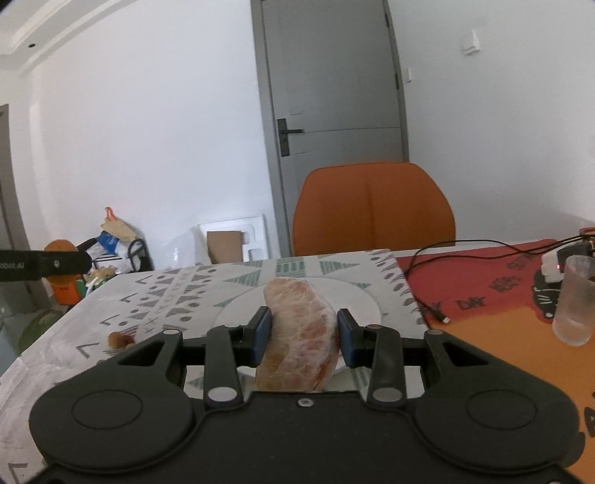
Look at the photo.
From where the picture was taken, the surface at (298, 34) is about 1.433 meters away.
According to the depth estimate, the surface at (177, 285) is 0.542 meters from the camera.
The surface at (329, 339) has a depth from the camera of 0.123 meters.
